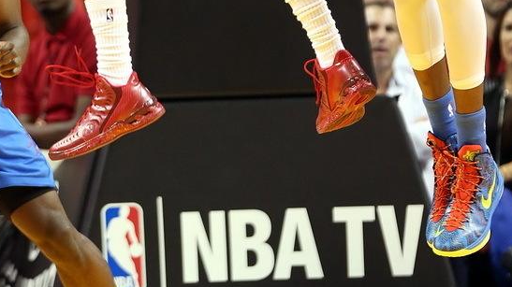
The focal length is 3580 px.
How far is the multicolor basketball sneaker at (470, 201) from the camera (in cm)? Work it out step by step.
Edge pixels: (486, 148), (454, 257)
True span parallel to the image plane ≈ 37.5 cm
Span in the image = √((486 - 454)² + (257 - 148)²) = 114 px
Distance from the camera = focal length × true span / span in the image = 3580 × 37.5 / 114 = 1177.6 cm
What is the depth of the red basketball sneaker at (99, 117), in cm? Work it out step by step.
Edge pixels: (49, 156), (162, 105)
True span parallel to the image plane ≈ 40.3 cm
Span in the image = √((162 - 49)² + (156 - 105)²) = 124 px
Distance from the camera = focal length × true span / span in the image = 3580 × 40.3 / 124 = 1163.5 cm
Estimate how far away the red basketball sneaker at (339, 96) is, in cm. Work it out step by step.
Edge pixels: (337, 51), (351, 125)
True span parallel to the image plane ≈ 26.0 cm
Span in the image = √((351 - 337)² + (125 - 51)²) = 75 px
Distance from the camera = focal length × true span / span in the image = 3580 × 26.0 / 75 = 1241.1 cm
